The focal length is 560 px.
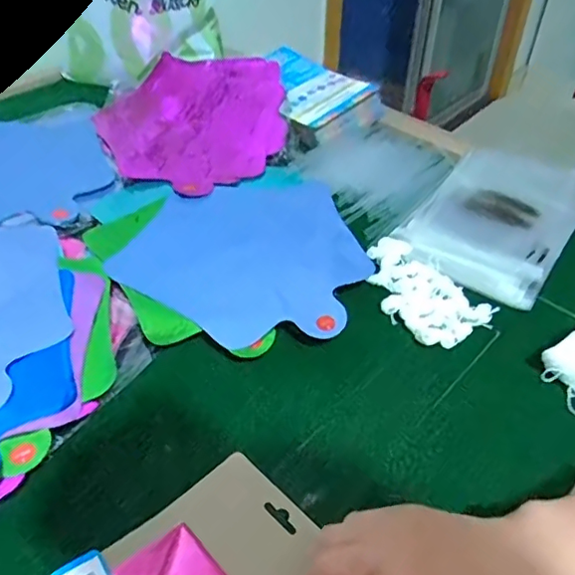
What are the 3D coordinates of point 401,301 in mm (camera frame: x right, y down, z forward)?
(101, 13, 500)

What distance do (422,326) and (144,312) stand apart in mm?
239

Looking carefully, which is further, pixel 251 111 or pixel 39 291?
pixel 251 111

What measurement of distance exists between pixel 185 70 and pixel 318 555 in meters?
0.713

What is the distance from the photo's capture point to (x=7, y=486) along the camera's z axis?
35.0 centimetres

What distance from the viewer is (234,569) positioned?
34.6cm

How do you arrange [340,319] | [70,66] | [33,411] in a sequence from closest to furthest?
[33,411]
[340,319]
[70,66]

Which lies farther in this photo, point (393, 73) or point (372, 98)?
point (393, 73)

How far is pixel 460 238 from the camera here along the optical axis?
1.876 ft

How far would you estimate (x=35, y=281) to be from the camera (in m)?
0.503

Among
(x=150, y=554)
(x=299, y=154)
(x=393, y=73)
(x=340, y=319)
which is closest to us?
(x=150, y=554)

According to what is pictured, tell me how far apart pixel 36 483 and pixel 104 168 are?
38.1cm

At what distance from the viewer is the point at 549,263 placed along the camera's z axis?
54.8cm

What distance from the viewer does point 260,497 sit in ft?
1.235

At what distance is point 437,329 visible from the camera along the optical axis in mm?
478

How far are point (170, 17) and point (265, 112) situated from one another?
0.705 ft

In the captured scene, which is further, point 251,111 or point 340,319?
point 251,111

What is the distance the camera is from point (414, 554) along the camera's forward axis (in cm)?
28.5

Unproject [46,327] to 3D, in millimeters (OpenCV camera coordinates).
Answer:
(-195, 33, 456)

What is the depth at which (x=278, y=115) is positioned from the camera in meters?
0.716

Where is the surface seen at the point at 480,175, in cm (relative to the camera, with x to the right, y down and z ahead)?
(21.9, -12.7, 63.5)

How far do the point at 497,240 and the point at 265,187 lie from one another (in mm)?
253

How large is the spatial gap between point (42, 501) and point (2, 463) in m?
0.045
